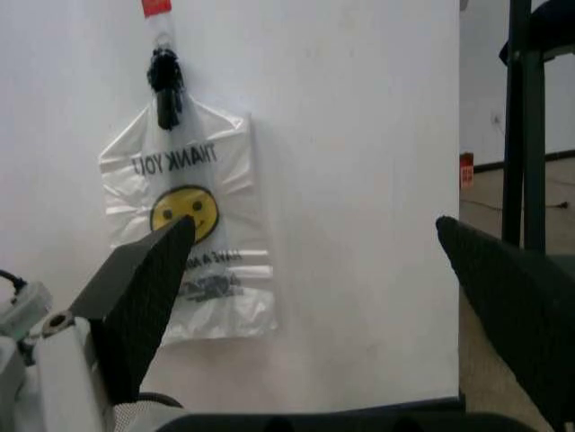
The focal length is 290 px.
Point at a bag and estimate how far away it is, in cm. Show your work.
Position in the image: (192, 170)
Edge pixels: (111, 231), (260, 208)
Span in the image = √((260 - 111)² + (231 - 208)²) = 151 px
True span ≈ 29.8 cm
Distance = focal length × true span / span in the image = 290 × 29.8 / 151 = 57.2 cm
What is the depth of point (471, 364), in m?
0.749
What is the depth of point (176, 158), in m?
0.540
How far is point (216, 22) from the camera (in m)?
0.540
